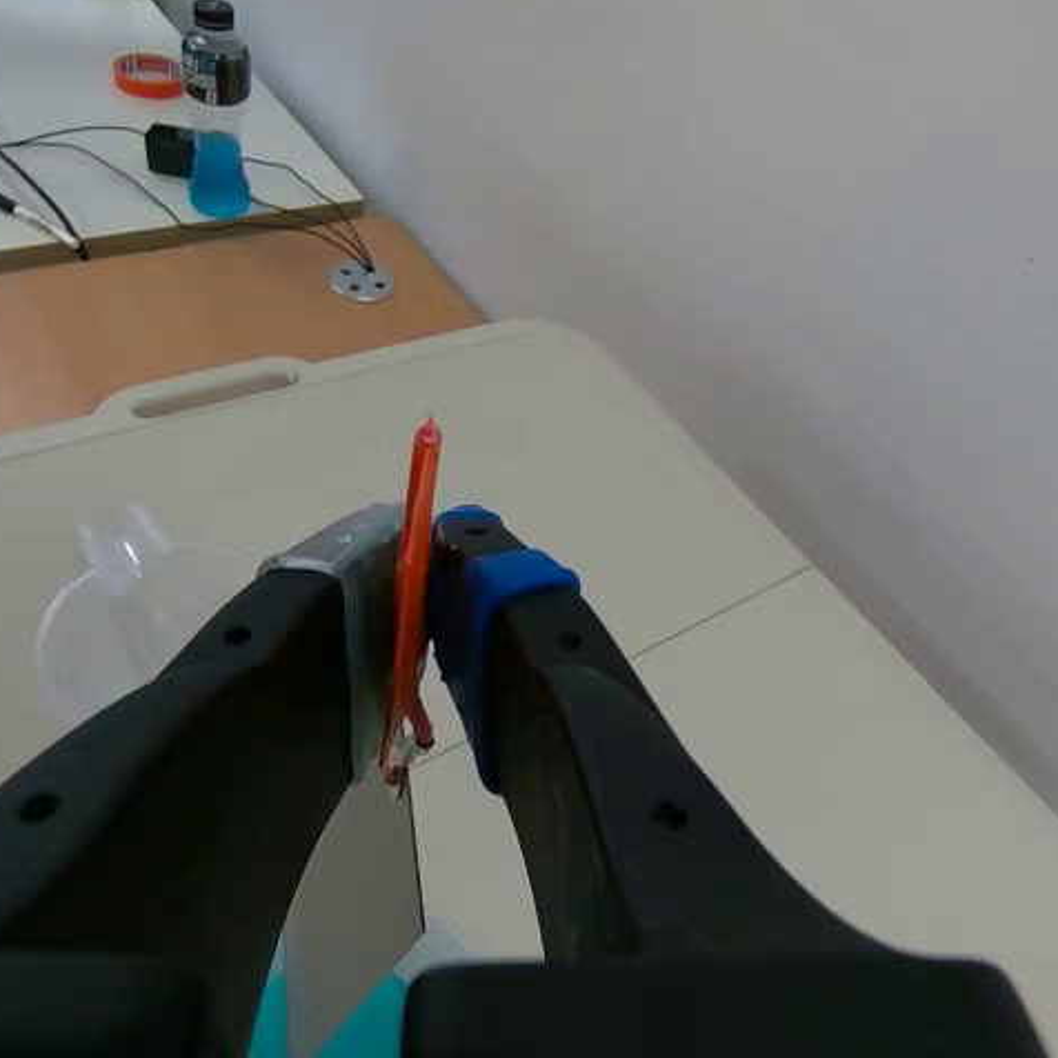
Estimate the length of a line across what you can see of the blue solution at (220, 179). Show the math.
Actual size ≈ 9.0 cm
Opposite edges: (220, 132), (220, 216)
Size in the image = 216 − 132 = 84 px
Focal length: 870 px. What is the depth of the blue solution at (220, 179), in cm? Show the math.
Distance from the camera = focal length × actual size ÷ size in the image = 870 × 9.0 ÷ 84 = 93.2 cm
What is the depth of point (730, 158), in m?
0.66
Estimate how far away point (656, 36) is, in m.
0.68
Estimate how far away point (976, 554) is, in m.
0.60
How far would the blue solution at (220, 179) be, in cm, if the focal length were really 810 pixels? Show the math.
Distance from the camera = focal length × actual size ÷ size in the image = 810 × 9.0 ÷ 84 = 86.8 cm
